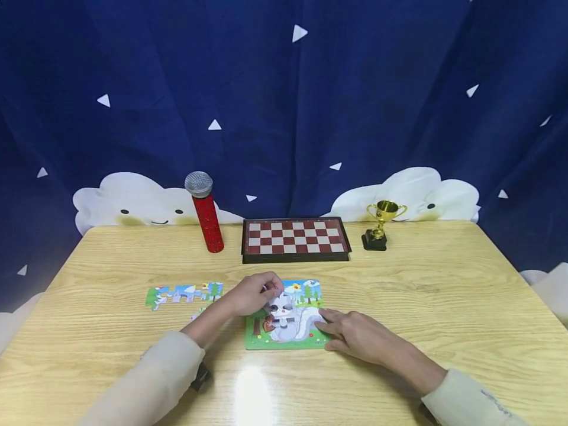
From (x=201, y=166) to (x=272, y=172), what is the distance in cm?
14.4

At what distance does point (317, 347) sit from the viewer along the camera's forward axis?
1.598 feet

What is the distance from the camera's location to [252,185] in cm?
61.3

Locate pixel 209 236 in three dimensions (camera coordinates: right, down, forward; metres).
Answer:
(-0.161, 0.056, 0.604)

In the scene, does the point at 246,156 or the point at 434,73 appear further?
the point at 246,156

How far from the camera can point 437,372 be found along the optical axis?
367 mm

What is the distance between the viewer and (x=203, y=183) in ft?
1.67

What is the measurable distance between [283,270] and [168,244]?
0.943 ft

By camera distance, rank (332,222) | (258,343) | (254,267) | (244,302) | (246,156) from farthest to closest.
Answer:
(332,222), (254,267), (246,156), (258,343), (244,302)

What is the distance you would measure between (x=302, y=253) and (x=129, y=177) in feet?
1.33

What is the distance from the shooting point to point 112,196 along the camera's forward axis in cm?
61.8

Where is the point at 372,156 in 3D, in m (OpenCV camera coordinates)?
(0.177, -0.127, 0.580)

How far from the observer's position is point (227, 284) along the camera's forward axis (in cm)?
58.6

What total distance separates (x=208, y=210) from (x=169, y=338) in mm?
275

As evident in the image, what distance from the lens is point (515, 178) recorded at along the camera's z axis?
0.67 meters

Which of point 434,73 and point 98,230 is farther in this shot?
point 98,230

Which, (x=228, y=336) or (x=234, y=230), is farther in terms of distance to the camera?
(x=234, y=230)

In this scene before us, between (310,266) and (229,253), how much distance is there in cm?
18.7

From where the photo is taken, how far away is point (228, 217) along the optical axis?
0.74 metres

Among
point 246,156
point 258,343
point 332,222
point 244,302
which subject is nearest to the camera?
point 244,302

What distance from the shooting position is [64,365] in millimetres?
446

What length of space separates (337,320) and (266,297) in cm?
12.2

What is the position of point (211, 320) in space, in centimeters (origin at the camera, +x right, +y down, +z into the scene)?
(-10.2, 16.9, 39.6)
